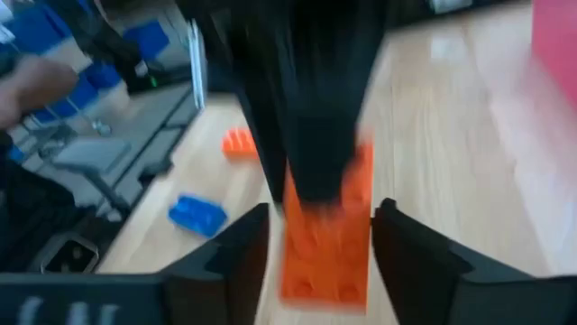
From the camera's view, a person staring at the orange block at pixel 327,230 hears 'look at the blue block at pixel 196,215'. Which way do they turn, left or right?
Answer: left
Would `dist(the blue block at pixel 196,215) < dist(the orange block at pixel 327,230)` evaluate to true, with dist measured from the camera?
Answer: no
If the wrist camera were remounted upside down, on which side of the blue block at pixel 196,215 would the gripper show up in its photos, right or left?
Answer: left
